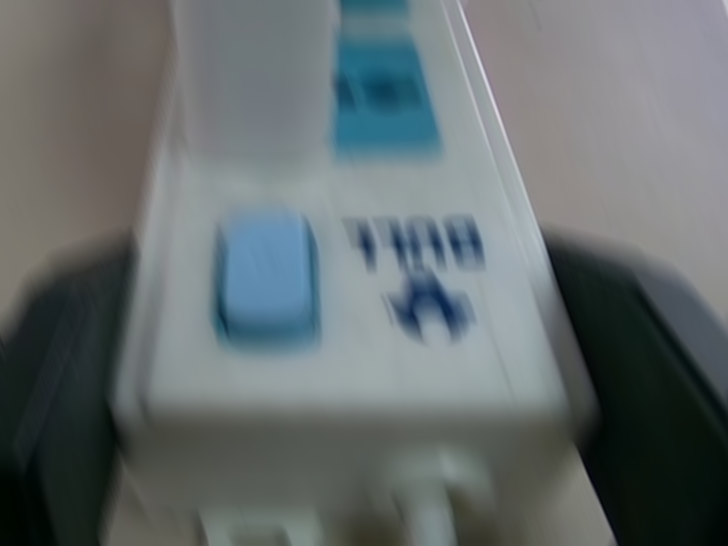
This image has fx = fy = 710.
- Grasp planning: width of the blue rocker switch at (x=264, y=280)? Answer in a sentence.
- That'd be about 1.2 cm.
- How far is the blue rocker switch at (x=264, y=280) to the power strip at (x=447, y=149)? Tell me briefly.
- Looks like 4.2 cm.
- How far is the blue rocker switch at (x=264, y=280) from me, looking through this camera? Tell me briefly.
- Roughly 9.0 cm from the viewpoint.
